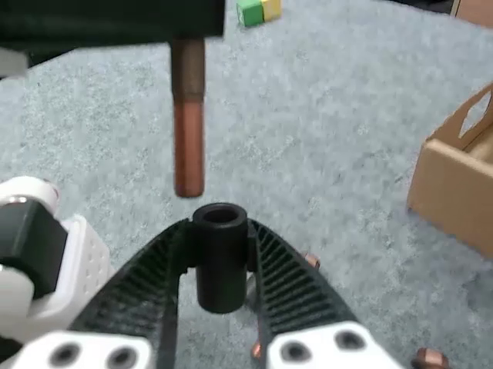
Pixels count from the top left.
**How far do you reckon the black sleeve located at [220, 258] is from the bolt located at [188, 130]? Roughly is fine. Tell me briefly.**
About 47 mm.

**Roughly how long would you say the bolt is? Roughly is fine. Tell me briefly.**
close to 48 mm

